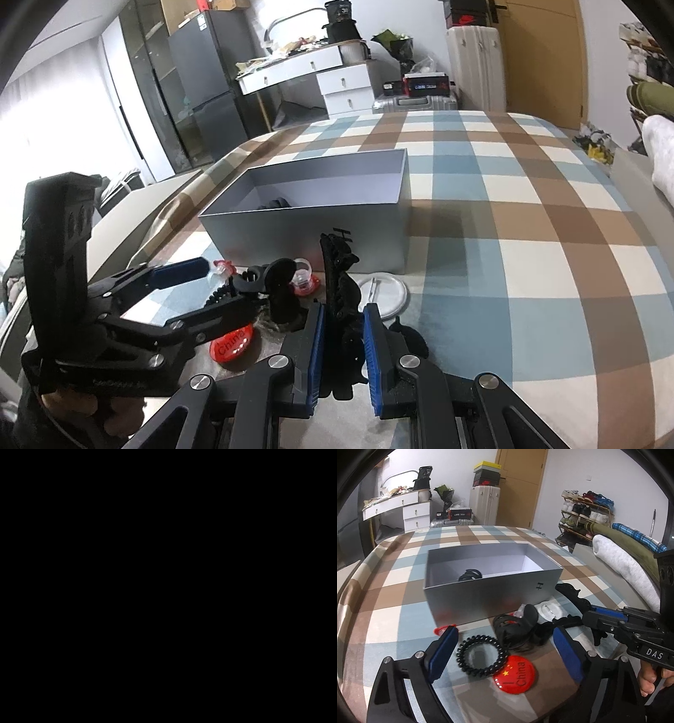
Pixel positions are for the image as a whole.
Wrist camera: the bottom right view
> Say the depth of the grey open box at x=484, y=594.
13.5 cm.
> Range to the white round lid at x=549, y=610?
19.6 cm.
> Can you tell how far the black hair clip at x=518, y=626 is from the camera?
12.1 cm.
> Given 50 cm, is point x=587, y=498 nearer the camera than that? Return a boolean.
False
